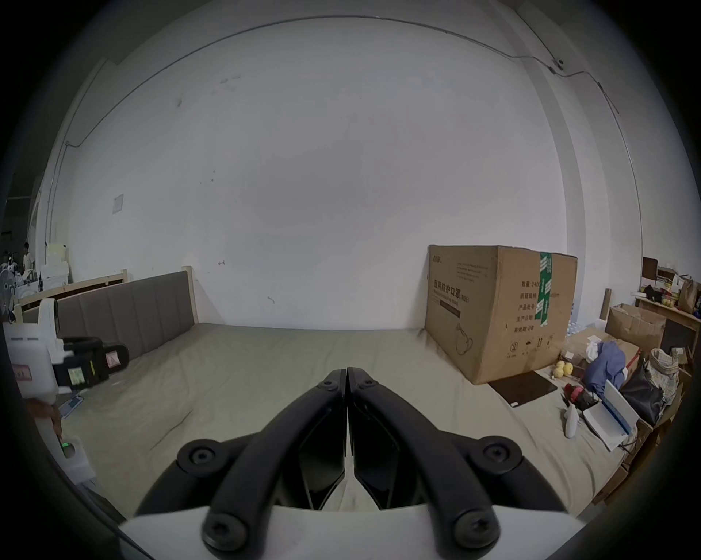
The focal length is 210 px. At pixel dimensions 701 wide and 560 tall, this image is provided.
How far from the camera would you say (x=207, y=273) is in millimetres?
1124

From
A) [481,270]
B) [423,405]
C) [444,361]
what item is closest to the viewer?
[423,405]

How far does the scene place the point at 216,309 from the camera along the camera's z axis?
45.67 inches

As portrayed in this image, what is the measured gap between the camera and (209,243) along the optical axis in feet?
3.593

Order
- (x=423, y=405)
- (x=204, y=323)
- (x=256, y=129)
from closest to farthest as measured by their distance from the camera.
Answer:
(x=423, y=405)
(x=256, y=129)
(x=204, y=323)

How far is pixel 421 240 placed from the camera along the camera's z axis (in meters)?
1.124

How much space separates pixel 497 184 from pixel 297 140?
1.310 meters

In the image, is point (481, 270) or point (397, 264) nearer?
point (481, 270)

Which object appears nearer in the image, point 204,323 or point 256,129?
point 256,129

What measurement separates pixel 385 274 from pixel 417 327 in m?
0.384

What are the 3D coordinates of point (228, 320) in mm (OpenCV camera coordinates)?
(-785, 256, 1172)

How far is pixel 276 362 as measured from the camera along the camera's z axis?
0.775 m

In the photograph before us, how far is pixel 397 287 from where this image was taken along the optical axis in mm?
1164

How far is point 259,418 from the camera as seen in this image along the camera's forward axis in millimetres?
460

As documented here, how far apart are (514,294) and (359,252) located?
2.591ft

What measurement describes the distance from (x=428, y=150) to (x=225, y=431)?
1565mm

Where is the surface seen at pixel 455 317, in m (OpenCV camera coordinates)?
(0.452, 0.161, 0.818)

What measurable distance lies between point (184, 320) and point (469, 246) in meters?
1.565

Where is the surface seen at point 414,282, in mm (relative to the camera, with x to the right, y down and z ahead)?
(367, 11, 1162)

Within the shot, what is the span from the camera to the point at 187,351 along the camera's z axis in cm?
75.7

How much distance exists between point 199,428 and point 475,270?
1014 mm

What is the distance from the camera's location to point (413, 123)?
1005 millimetres

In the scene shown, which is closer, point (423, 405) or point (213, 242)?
point (423, 405)
